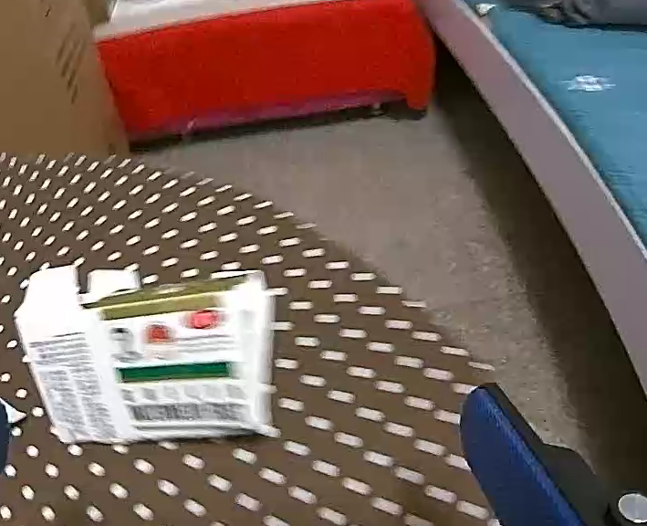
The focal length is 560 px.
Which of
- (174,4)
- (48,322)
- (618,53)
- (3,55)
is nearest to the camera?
(48,322)

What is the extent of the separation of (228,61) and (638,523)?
1272 mm

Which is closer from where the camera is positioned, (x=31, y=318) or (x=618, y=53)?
(x=31, y=318)

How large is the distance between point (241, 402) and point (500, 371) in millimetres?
893

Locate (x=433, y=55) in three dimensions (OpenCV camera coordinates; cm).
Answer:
(28.0, -50.0, 129.9)

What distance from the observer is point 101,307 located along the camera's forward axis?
0.534 feet

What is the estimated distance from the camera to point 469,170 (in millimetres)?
1306

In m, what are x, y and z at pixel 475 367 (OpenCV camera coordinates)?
(0.054, 0.036, 0.191)

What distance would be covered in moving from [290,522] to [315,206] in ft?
3.65

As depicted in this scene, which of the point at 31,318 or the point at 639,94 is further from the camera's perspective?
the point at 639,94

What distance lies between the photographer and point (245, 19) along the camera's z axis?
3.772ft

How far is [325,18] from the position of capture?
1.18 meters

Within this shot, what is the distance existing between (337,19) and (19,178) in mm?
1057

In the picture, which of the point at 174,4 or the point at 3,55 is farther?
the point at 174,4

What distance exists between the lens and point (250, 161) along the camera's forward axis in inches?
53.49

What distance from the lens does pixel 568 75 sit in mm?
823

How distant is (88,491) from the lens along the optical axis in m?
0.17

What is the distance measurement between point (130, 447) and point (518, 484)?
0.438 ft

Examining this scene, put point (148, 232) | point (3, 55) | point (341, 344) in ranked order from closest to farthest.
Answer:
point (341, 344) < point (148, 232) < point (3, 55)

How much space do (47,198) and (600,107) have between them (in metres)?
0.79

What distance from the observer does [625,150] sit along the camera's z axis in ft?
2.31

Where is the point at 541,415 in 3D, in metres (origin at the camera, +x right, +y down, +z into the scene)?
(0.386, 0.264, 0.909)

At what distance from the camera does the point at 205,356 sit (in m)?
0.16
